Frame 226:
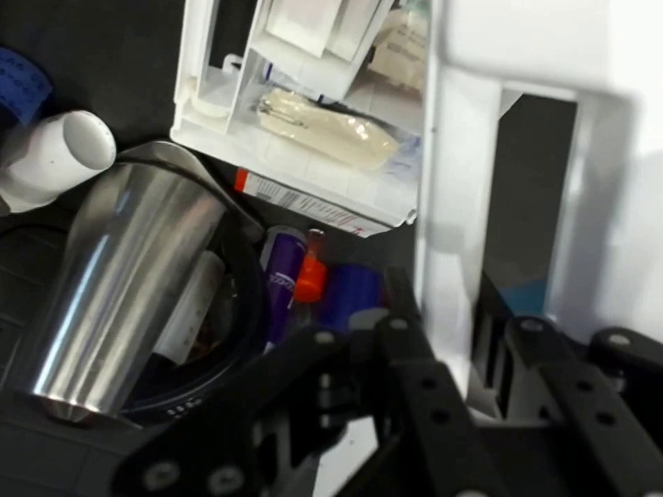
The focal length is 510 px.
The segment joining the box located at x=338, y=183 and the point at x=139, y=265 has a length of 18.5cm.
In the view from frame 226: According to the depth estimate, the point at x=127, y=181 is 47.2cm from the camera.
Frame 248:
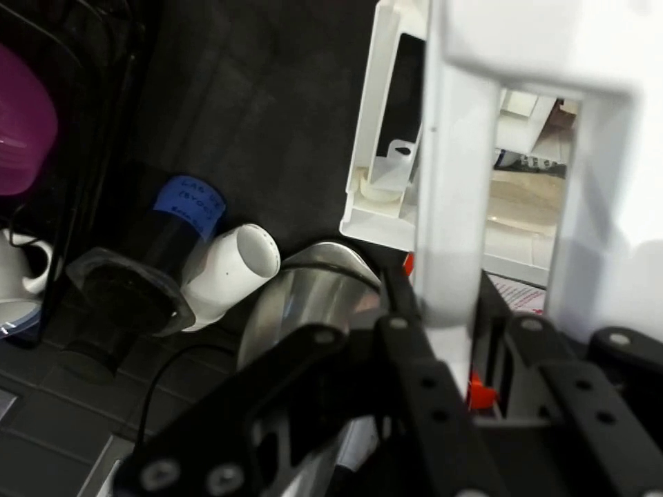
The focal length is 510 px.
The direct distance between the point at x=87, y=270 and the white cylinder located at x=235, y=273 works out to 11.6cm.
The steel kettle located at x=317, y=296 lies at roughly 46.6cm from the camera.
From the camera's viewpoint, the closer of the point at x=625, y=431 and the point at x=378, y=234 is the point at x=625, y=431.
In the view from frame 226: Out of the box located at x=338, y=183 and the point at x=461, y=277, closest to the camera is the point at x=461, y=277.
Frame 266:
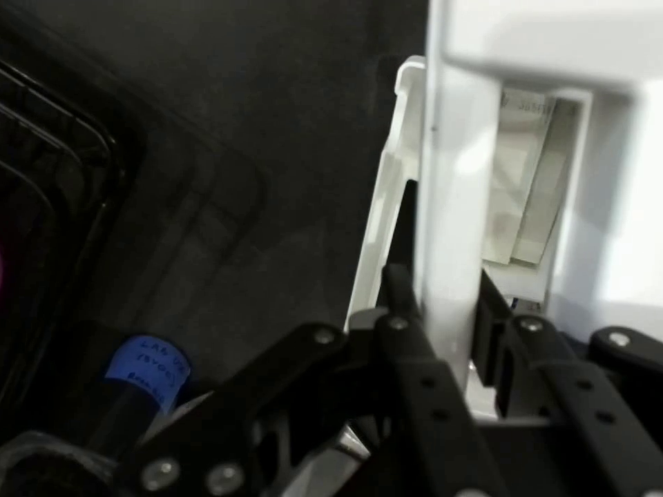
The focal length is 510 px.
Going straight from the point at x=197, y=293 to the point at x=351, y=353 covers 27.4cm.
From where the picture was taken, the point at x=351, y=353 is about 12.1cm away.
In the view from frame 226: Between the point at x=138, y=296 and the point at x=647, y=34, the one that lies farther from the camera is the point at x=138, y=296.
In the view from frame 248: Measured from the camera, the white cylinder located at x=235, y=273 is 44.6cm away.
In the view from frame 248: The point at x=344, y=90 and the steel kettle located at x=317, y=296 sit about 18.9cm from each other.
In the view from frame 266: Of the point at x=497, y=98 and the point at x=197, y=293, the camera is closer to the point at x=497, y=98.
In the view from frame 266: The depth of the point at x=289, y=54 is 28.7cm.
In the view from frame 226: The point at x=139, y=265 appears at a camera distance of 43.9cm.
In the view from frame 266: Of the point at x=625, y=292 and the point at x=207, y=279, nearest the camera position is the point at x=625, y=292.
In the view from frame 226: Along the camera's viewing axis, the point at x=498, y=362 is 13.5cm out.
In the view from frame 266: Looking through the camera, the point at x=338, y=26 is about 27.6cm away.
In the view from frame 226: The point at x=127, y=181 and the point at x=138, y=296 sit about 11.4cm from each other.
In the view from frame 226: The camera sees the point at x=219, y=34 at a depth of 36.3cm.
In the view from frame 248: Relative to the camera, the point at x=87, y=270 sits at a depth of 38.4cm.
